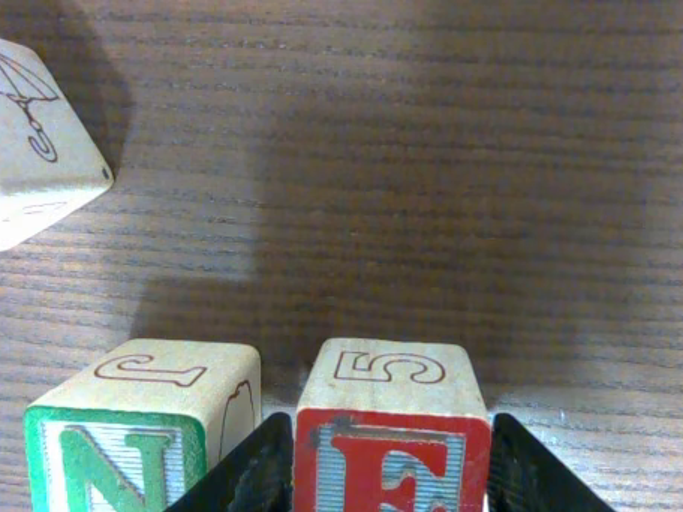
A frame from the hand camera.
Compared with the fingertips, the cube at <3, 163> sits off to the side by 5.5 cm to the left.
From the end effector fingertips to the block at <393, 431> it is 2.4 cm.
